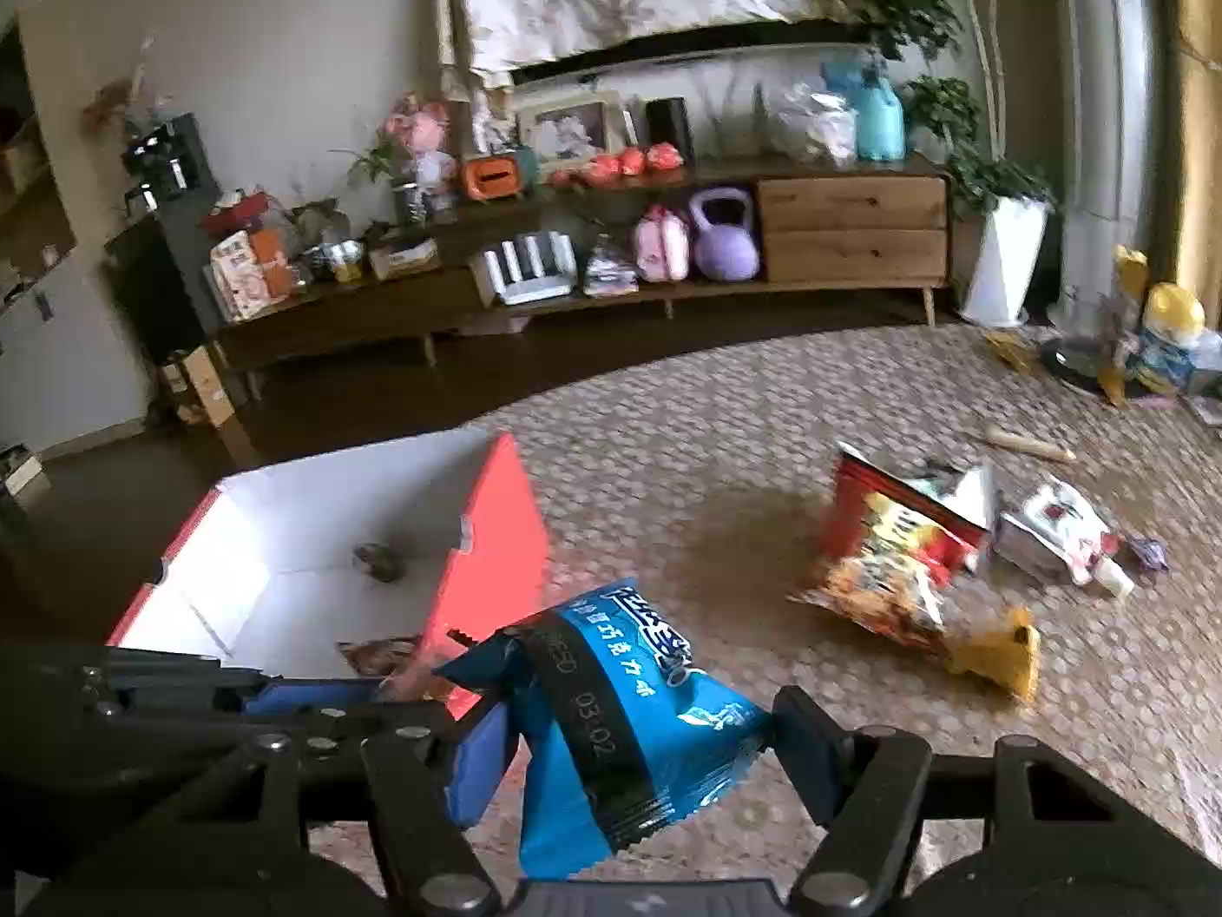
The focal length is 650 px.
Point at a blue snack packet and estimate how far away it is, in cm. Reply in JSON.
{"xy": [635, 739], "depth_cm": 12.1}
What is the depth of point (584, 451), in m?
0.581
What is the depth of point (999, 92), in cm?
122.5
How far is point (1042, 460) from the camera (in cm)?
46.5
